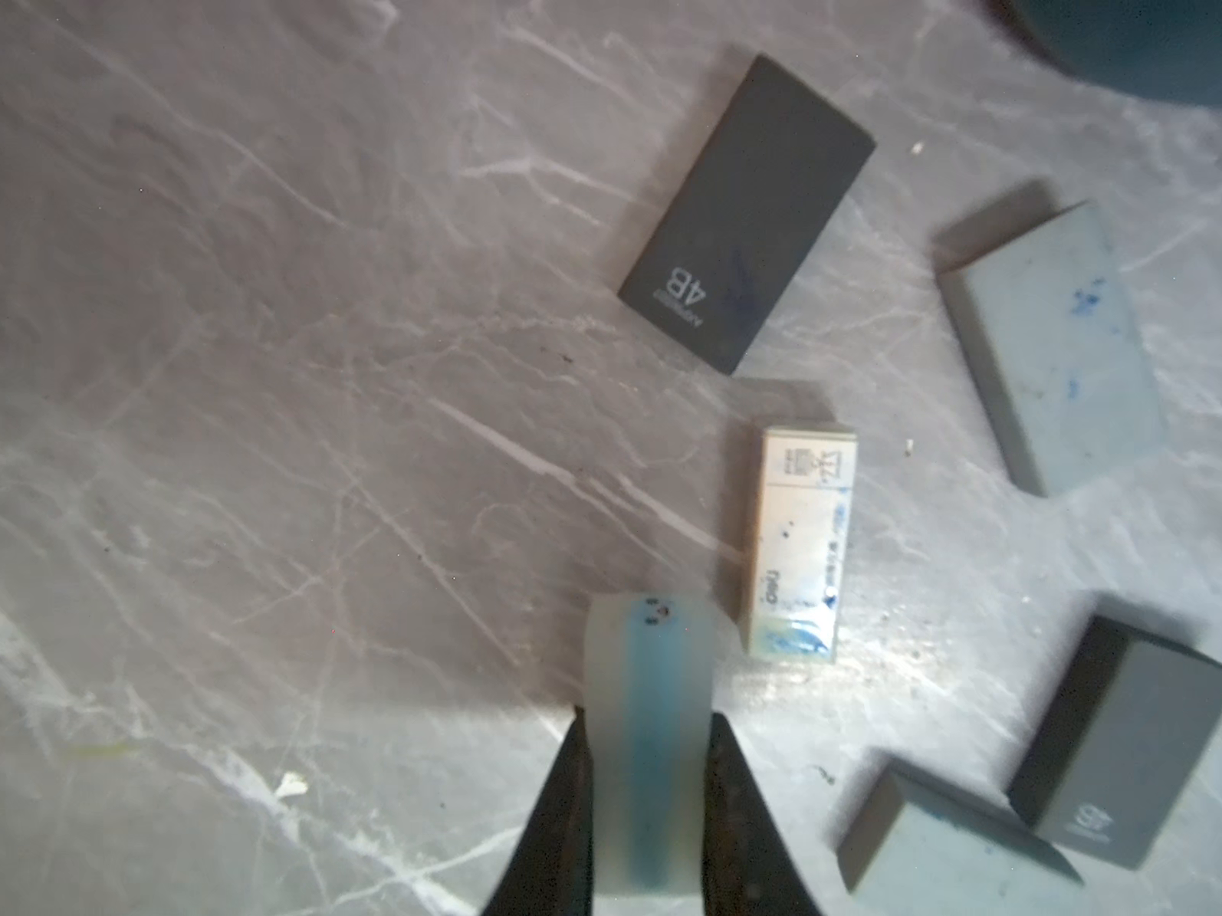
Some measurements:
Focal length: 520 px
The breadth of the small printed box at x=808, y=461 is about 0.7 inches.
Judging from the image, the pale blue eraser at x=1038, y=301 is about 1.7 inches long.
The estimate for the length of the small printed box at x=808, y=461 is 1.6 inches.
